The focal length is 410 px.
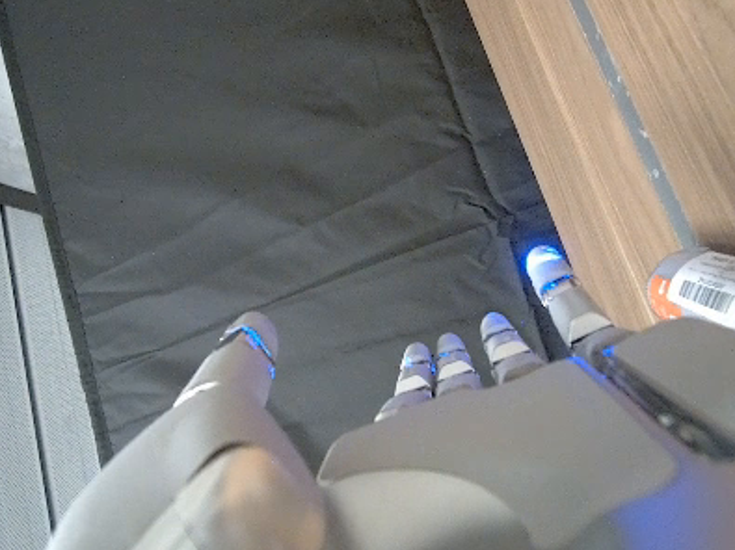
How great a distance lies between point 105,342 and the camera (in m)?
0.744

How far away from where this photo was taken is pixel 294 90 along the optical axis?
661mm

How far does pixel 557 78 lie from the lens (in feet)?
1.167

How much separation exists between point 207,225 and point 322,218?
0.208 m

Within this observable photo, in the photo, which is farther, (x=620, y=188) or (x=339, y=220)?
(x=339, y=220)

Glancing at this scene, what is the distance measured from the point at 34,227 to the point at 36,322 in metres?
0.353

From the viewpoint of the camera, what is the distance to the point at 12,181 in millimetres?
1491

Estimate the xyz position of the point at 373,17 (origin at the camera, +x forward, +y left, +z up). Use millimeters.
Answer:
(633, -8, 357)

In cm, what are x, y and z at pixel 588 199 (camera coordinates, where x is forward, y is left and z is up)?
(37.7, -20.1, 6.3)

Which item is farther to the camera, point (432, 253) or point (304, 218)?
point (304, 218)

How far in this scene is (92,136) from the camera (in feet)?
2.542

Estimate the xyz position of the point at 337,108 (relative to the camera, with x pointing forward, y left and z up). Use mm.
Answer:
(640, 46, 234)

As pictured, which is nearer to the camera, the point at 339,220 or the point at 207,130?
the point at 339,220

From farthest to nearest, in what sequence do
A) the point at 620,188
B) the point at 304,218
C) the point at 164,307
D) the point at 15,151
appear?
the point at 15,151 → the point at 164,307 → the point at 304,218 → the point at 620,188

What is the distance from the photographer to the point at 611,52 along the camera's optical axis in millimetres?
257

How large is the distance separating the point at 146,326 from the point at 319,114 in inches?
17.64

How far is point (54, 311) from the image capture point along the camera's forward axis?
1.466 metres

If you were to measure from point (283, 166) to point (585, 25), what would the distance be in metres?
0.473

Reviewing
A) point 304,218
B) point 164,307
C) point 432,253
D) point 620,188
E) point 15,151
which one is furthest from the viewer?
point 15,151

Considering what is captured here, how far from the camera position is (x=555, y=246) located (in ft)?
1.776

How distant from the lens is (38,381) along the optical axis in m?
1.320

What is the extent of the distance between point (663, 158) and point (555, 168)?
8.09 inches

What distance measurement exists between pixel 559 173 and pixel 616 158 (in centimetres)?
13.9
